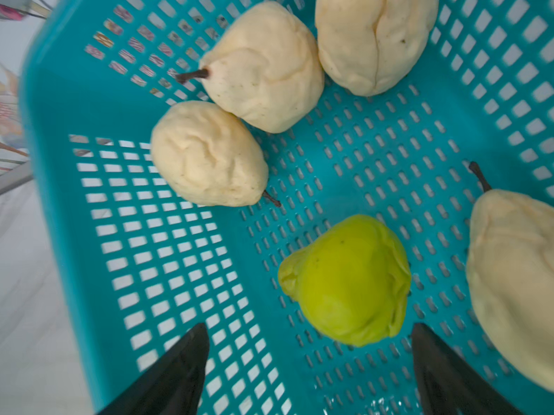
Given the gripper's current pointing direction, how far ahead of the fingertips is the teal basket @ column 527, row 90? Depth-wise, along the approach, the teal basket @ column 527, row 90 lies in front of the fingers by 0.061 m.
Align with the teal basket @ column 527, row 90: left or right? To center on the teal basket @ column 527, row 90, the arm must translate right.
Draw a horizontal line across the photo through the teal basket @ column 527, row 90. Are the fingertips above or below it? The fingertips appear below the teal basket @ column 527, row 90 in the photo.
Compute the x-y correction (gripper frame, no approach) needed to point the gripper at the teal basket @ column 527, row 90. In the gripper's own frame, pointing the fingers straight at the teal basket @ column 527, row 90 calls for a shift of 0.103 m to the right and 0.082 m up.
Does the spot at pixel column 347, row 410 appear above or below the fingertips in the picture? In the picture, the spot at pixel column 347, row 410 is below the fingertips.
